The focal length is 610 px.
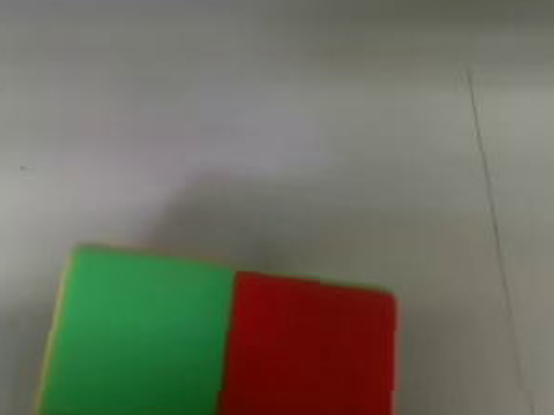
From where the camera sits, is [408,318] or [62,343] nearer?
[62,343]

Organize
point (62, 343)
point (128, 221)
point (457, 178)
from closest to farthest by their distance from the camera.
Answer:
point (62, 343) < point (128, 221) < point (457, 178)

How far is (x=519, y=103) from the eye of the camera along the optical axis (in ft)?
0.590

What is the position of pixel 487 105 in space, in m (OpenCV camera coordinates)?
(0.056, -0.027, 0.178)

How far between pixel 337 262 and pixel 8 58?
0.326 ft

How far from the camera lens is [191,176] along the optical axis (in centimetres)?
15.4

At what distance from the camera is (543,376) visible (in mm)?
155

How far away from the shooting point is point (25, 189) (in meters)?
0.144

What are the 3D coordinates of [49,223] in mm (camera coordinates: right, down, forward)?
(-55, 4, 143)

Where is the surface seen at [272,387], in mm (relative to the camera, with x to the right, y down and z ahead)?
(-1, 30, 101)

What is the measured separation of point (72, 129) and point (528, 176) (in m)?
0.120

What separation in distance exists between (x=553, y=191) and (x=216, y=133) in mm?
90

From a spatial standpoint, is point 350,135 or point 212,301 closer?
point 212,301

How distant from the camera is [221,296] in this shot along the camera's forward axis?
0.344ft

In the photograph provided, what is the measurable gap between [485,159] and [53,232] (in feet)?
0.373

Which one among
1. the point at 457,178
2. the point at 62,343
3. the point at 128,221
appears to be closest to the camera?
the point at 62,343

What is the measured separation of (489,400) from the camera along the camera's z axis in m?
0.150

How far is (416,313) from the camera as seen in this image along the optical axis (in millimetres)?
154

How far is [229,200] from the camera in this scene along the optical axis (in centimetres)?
15.4

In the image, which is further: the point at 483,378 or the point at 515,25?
the point at 515,25

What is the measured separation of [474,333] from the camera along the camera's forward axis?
15.5 centimetres

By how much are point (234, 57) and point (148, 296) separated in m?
0.086

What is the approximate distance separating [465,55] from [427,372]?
89 millimetres
